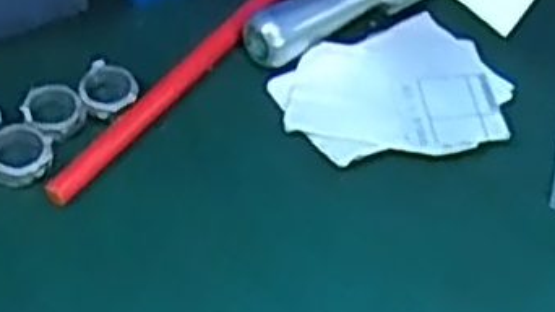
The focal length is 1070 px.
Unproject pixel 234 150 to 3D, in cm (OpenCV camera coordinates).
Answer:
(-1.5, -0.2, 38.3)

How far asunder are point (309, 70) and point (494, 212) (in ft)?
0.288

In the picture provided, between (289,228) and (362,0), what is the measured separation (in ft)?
0.333

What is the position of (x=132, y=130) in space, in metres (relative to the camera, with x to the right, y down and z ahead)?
(-0.052, -0.009, 0.383)

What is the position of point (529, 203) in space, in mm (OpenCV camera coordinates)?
(89, 17, 380)

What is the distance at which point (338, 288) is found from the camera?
1.158 ft

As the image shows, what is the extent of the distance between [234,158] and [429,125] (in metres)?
0.072

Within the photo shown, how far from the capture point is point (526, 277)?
0.362 m

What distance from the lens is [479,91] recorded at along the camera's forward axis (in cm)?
40.3

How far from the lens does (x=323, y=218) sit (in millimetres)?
369

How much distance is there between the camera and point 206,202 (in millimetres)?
371

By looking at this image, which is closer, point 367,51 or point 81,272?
point 81,272

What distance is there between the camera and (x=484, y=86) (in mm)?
405

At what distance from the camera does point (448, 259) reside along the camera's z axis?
36.3cm

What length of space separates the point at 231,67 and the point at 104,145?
0.060 meters

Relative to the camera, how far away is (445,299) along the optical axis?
353 millimetres

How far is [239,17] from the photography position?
410 mm

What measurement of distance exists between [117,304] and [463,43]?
172 millimetres

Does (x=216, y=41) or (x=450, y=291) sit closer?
(x=450, y=291)

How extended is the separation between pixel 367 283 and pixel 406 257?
1.7 centimetres

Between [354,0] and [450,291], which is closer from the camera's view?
[450,291]
